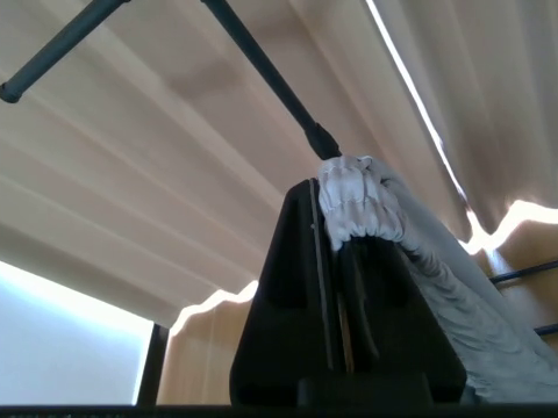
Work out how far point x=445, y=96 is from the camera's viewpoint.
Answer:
0.790 m
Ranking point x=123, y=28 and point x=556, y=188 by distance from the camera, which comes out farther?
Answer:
point x=556, y=188
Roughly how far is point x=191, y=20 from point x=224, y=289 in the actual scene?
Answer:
1.123 m
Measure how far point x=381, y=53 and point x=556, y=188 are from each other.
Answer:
0.676 m
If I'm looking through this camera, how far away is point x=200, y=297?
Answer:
1.654 m
